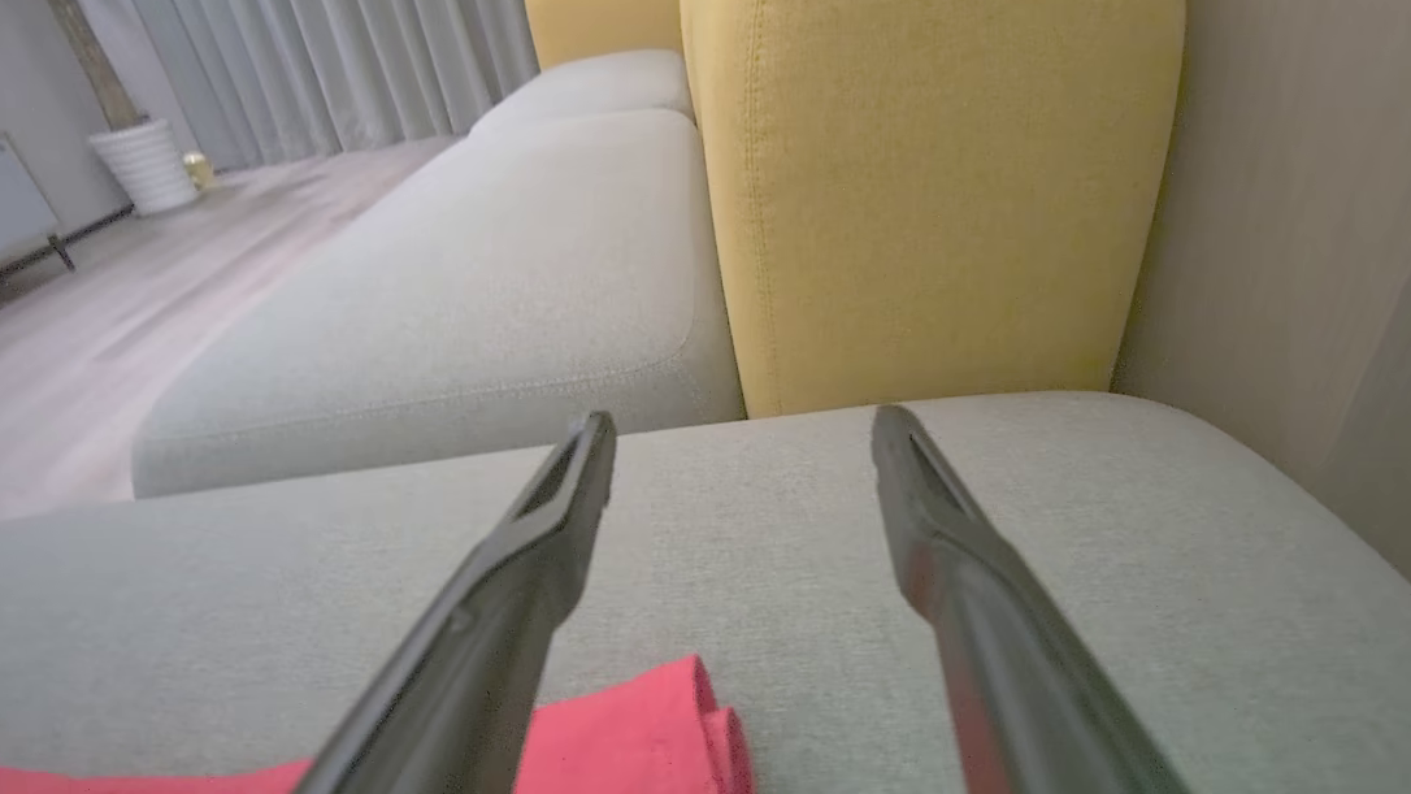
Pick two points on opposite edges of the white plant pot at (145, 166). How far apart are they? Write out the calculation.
Physical size ~ 27.2 cm
Endpoints: (118, 178), (179, 152)
Size in pixels = sqrt((179 - 118)**2 + (178 - 152)**2) = 66 px
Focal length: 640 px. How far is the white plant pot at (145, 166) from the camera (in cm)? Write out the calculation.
Depth = focal length * physical size / size in pixels = 640 * 27.2 / 66 = 263.8 cm
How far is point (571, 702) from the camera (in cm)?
22.1
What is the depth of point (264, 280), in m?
1.86
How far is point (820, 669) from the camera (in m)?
0.25
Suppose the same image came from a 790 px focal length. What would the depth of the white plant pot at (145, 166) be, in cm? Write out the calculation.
Depth = focal length * physical size / size in pixels = 790 * 27.2 / 66 = 325.6 cm
